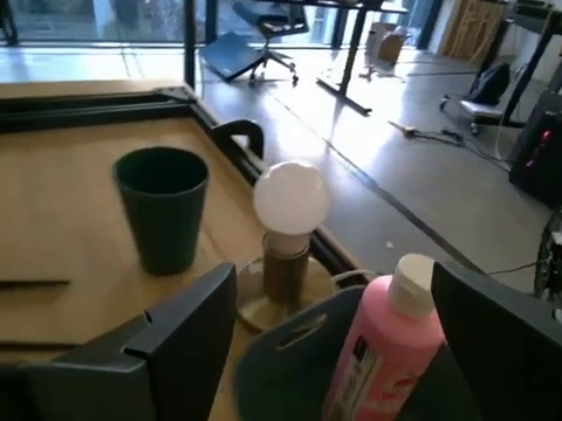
To line up with the pink bottle at [396, 335], the gripper should sidestep right.
In the image, the sideways direction away from the white cap at [409, 292] for the gripper is left.
